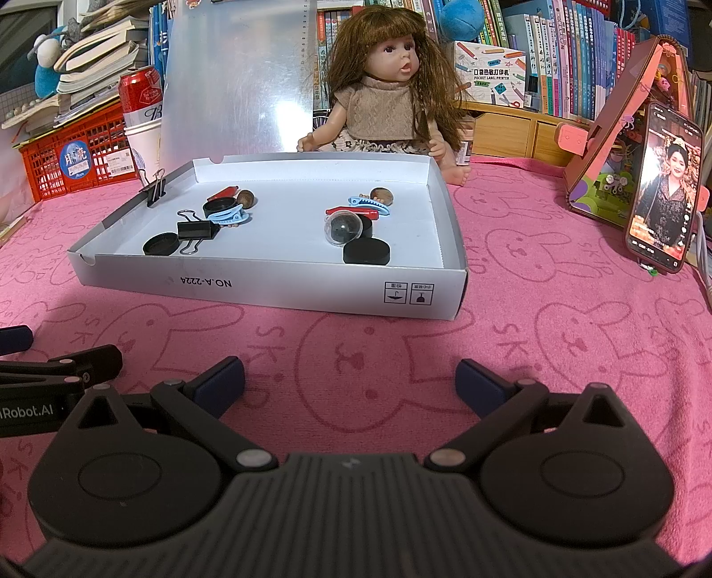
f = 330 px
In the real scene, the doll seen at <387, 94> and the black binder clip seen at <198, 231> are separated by 274 millimetres, point to point.
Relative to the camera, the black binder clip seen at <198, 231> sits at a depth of 258 millimetres.
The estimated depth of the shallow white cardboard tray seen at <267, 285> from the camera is 186 millimetres.
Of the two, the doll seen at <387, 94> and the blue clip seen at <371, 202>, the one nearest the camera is the blue clip.
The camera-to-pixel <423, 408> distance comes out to 143 millimetres.
